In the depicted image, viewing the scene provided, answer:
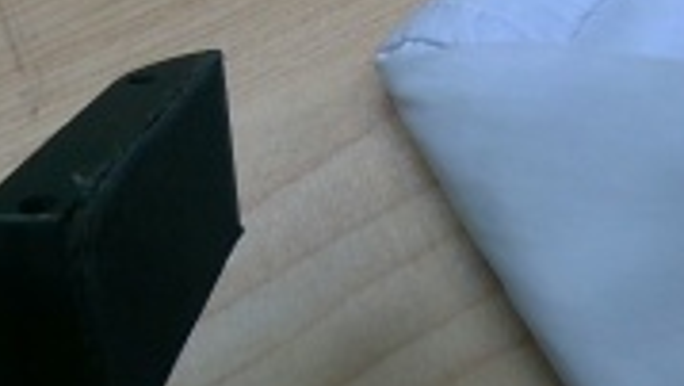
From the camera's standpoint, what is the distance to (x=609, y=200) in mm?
101

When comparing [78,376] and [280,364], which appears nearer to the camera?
[78,376]

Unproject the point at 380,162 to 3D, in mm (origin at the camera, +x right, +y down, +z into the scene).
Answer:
(7, -5, 136)

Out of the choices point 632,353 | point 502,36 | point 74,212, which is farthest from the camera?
point 502,36

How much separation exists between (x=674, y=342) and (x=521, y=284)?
0.063 feet

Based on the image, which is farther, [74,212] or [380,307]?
[380,307]

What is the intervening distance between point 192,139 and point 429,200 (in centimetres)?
4.8

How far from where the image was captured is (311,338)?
0.127 m

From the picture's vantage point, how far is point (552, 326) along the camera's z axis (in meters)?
0.098

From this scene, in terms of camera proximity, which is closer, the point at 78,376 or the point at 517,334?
the point at 78,376

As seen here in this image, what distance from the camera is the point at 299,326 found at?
0.128m

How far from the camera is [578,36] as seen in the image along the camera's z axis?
0.394ft

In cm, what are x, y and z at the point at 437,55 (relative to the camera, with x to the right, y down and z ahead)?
(1.4, -1.9, 11.6)

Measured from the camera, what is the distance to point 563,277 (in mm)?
99

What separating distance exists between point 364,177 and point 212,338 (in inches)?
1.30

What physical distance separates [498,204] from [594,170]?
0.043ft

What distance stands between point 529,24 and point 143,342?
0.071 m

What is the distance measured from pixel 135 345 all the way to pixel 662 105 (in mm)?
72

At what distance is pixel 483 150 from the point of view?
0.108 m

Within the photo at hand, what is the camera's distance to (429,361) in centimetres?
12.2

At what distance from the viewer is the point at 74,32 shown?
15.7 centimetres

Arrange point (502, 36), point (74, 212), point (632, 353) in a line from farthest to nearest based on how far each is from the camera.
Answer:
1. point (502, 36)
2. point (632, 353)
3. point (74, 212)

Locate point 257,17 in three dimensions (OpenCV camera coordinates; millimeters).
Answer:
(-15, -32, 151)
